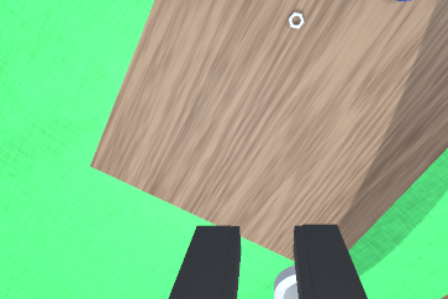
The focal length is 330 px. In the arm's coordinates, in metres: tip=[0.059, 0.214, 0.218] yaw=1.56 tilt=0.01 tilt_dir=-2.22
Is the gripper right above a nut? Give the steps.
Nut: pixel (290, 20)
Where the gripper would land: (267, 60)
Offset right in the picture ≈ 0.022 m
Offset up in the picture ≈ 0.037 m
Picture right, in the arm's axes = (cos(yaw), sin(yaw)) = (cos(1.56), sin(1.56)) = (0.011, 1.000)
Picture up, in the arm's axes = (-sin(yaw), cos(yaw)) = (-1.000, 0.011)
Move = offset right × picture right + offset up × picture up = 0.022 × (0.011, 1.000) + 0.037 × (-1.000, 0.011) = (-0.037, 0.022) m
Target = tip + move = (0.059, 0.214) + (-0.037, 0.022) = (0.022, 0.236) m
Length of the move = √((-0.037)² + 0.022²) = 0.043 m
Lined up (within 0.02 m)? 0.043 ≥ 0.02, so no
